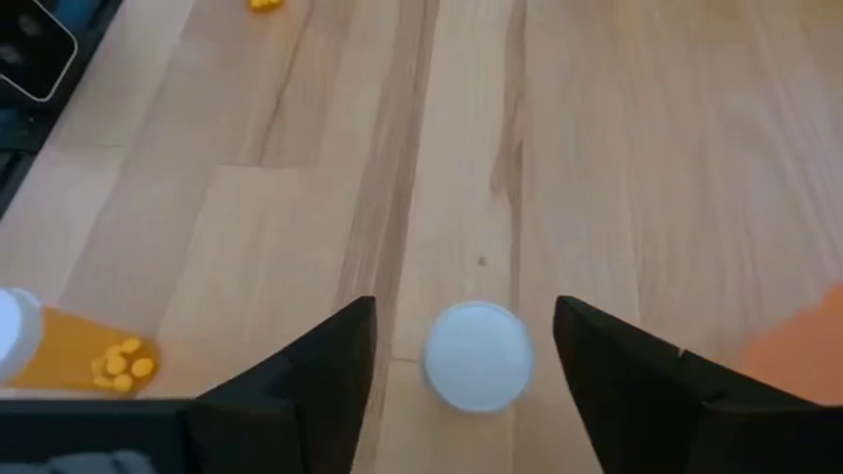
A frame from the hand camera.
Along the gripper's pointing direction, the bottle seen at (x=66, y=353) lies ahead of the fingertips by 0.4 inches.
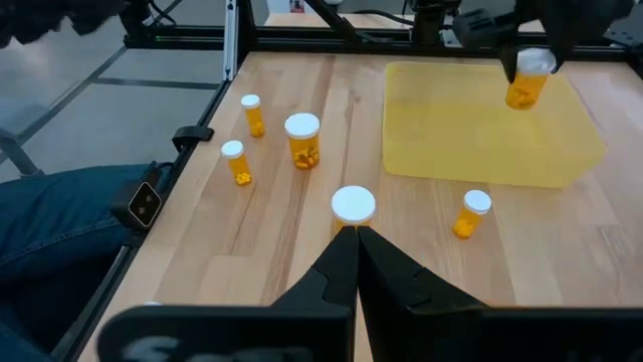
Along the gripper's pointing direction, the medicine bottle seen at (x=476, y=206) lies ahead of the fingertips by 8.1 inches.
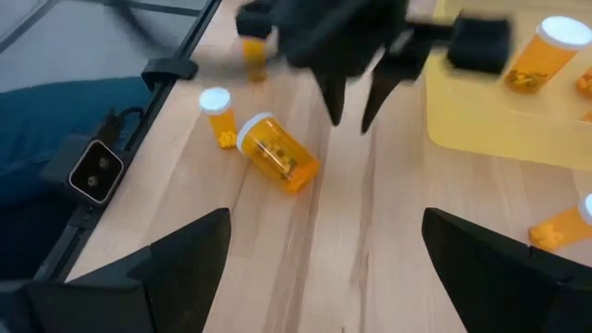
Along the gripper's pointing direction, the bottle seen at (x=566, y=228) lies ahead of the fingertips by 3.8 inches.
